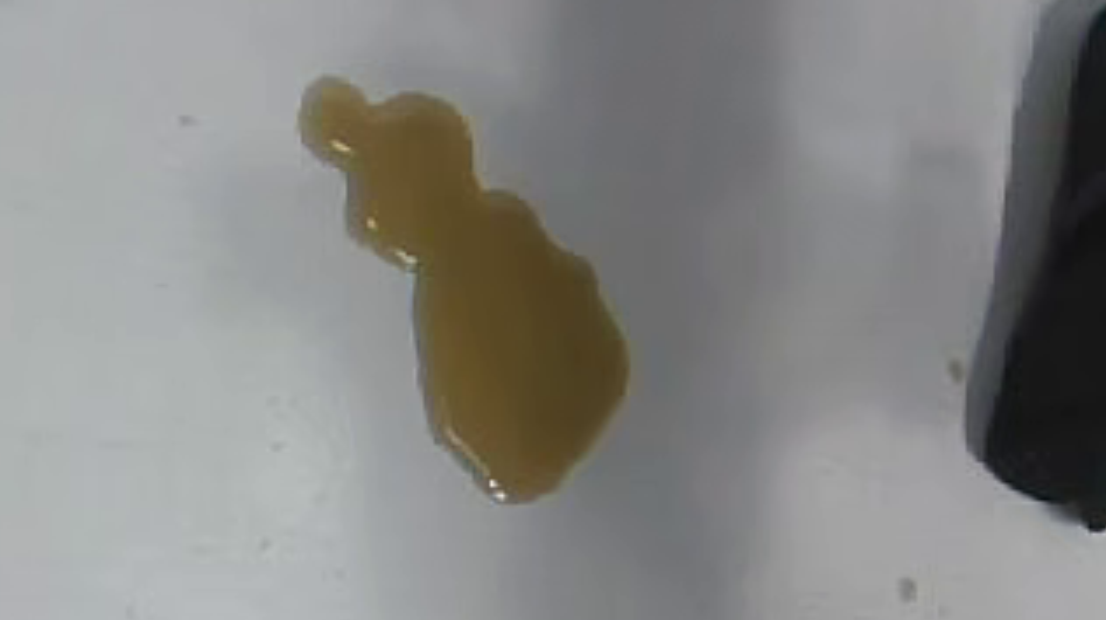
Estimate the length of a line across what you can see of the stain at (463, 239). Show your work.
True size ≈ 7.4 cm
Endpoints: (400, 94), (566, 473)
Size in the image = √((566 - 400)² + (473 - 94)²) = 414 px
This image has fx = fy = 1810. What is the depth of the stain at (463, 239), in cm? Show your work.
Depth = focal length · true size / size in the image = 1810 · 7.4 / 414 = 32.4 cm
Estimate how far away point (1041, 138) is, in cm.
38.8
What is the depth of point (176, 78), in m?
0.275
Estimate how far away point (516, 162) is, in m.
0.314
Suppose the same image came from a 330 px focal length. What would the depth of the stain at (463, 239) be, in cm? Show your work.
Depth = focal length · true size / size in the image = 330 · 7.4 / 414 = 5.9 cm
